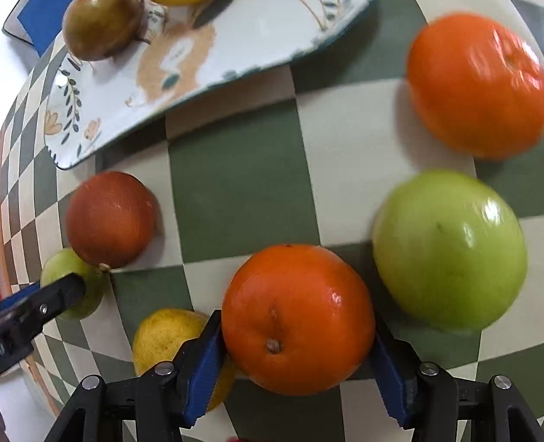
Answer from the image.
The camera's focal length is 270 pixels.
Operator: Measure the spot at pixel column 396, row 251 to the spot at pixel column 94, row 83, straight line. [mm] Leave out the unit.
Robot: 237
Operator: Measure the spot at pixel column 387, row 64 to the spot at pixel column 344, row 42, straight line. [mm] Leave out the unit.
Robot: 24
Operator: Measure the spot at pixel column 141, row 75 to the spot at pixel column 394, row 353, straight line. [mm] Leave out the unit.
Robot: 201
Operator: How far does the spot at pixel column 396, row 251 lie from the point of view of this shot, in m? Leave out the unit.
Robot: 0.076
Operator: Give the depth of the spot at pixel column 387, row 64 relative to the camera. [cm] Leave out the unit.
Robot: 10.3
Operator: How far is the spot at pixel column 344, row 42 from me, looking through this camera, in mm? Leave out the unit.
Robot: 109
